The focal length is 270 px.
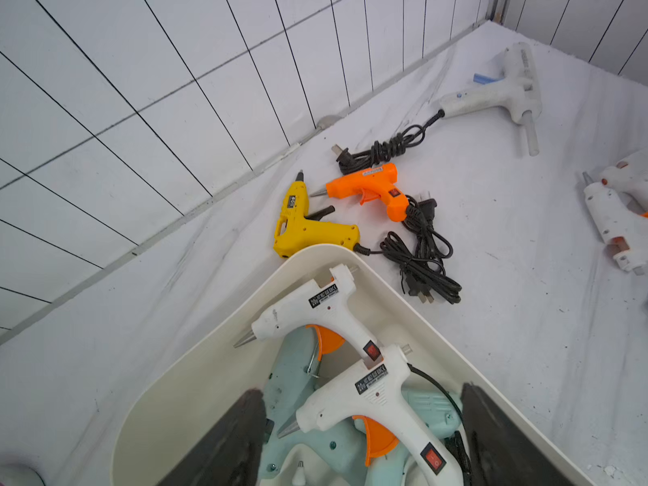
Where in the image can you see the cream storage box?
[189,391]

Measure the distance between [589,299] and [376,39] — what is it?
461 millimetres

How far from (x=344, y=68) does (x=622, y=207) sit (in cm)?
42.1

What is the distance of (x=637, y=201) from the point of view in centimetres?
28.2

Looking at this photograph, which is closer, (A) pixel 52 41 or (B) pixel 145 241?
(A) pixel 52 41

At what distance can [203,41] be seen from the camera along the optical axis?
331 mm

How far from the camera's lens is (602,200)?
11.24 inches

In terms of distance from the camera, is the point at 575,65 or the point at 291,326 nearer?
the point at 291,326

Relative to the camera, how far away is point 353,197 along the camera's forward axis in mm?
376

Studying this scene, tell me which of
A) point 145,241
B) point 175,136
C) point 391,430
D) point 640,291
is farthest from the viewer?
point 145,241

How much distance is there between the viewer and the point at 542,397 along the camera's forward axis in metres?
0.232

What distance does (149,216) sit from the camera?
0.417 m

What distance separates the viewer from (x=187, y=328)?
347 mm

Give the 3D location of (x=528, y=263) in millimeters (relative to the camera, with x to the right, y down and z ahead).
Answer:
(232, 21, 285)

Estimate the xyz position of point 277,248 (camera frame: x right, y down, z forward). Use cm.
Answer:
(-5.5, 0.7, 34.0)

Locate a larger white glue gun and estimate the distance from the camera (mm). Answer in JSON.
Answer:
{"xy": [501, 92], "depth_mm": 379}

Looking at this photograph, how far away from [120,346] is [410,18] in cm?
62.7

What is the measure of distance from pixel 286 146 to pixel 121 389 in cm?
37.8

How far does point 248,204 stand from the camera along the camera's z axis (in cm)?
41.3
